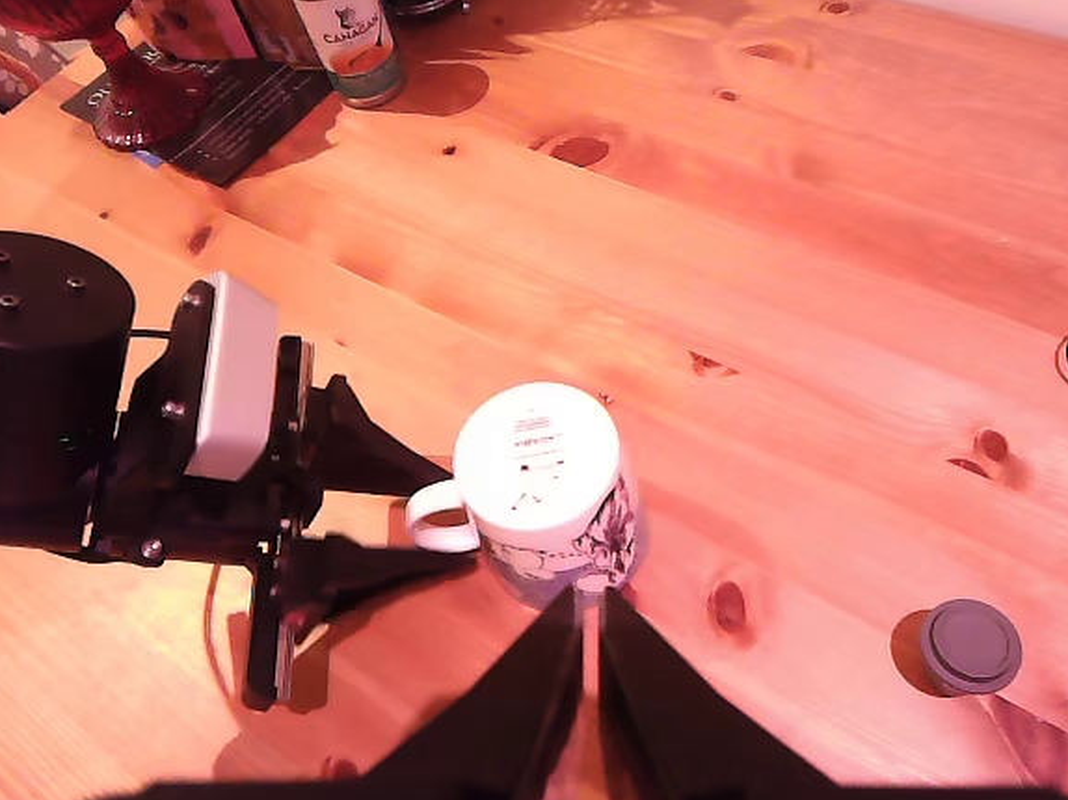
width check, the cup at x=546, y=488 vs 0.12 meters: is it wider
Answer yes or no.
no
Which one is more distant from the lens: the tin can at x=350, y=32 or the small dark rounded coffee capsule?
tin can
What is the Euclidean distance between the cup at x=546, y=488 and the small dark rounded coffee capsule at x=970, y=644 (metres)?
0.174
